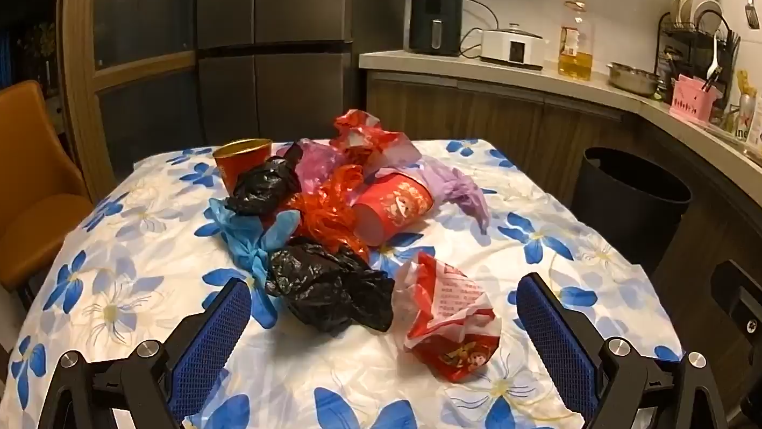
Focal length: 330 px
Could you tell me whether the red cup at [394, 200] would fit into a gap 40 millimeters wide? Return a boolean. false
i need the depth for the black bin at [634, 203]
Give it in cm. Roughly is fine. 36 centimeters
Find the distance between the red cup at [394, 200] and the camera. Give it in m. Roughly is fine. 0.35 meters
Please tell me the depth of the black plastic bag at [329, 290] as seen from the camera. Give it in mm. 218 millimeters
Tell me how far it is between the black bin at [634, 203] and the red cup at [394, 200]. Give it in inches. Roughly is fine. 13 inches
